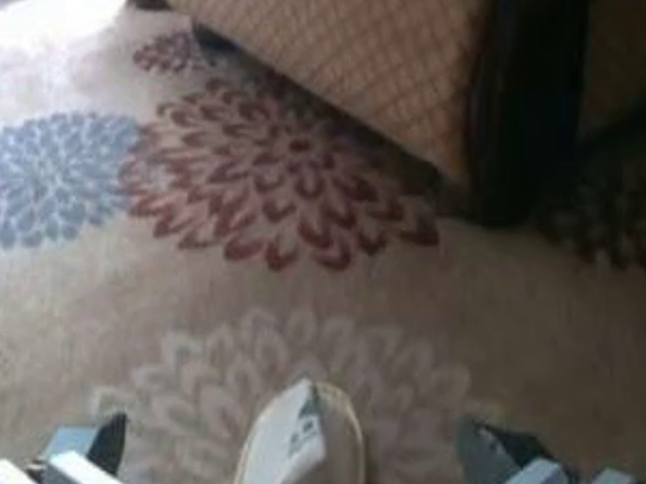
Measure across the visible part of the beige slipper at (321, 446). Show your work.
Actual span ≈ 10.4 cm
Edges: (244, 446), (364, 446)
Span in pixels = 364 − 244 = 120 px
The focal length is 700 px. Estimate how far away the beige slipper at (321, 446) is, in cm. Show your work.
Distance = focal length × actual span ÷ span in pixels = 700 × 10.4 ÷ 120 = 60.7 cm
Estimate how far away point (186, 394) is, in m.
0.701
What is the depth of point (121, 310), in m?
0.810
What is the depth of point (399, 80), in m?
0.888
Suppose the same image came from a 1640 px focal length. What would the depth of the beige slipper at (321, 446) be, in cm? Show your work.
Distance = focal length × actual span ÷ span in pixels = 1640 × 10.4 ÷ 120 = 142.1 cm
